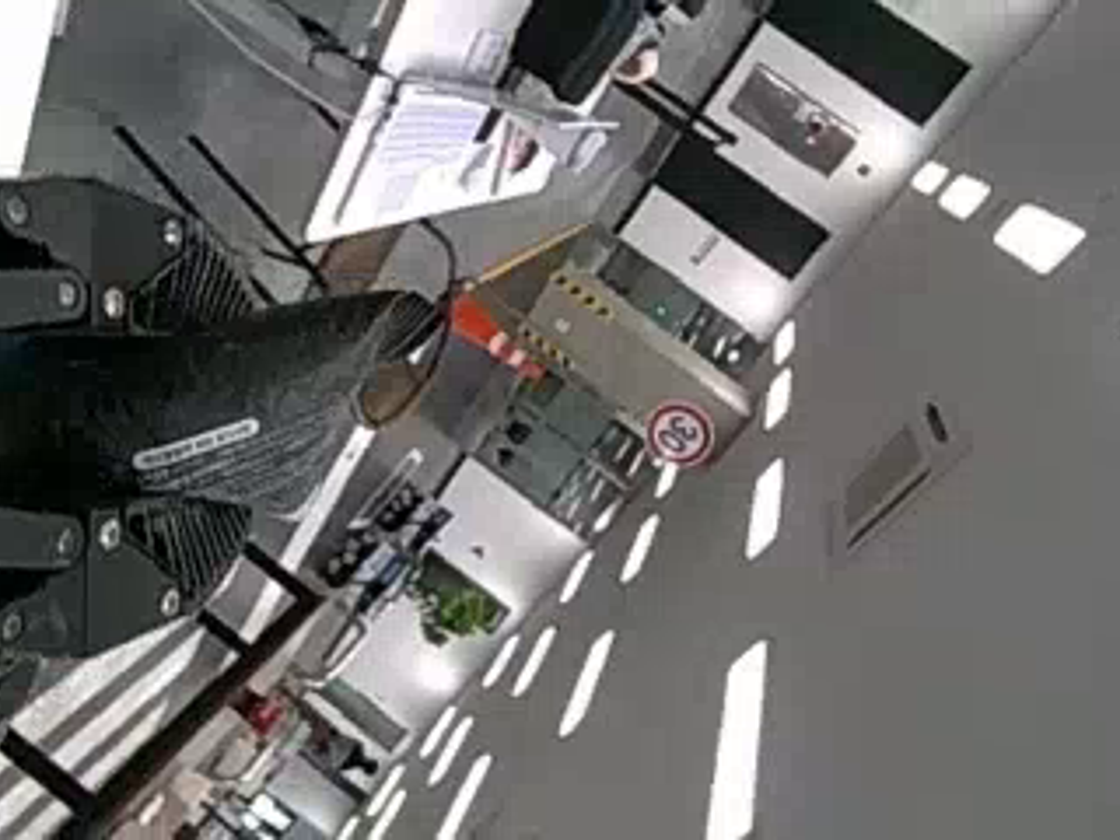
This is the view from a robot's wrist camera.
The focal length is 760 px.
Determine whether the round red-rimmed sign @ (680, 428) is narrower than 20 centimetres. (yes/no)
no
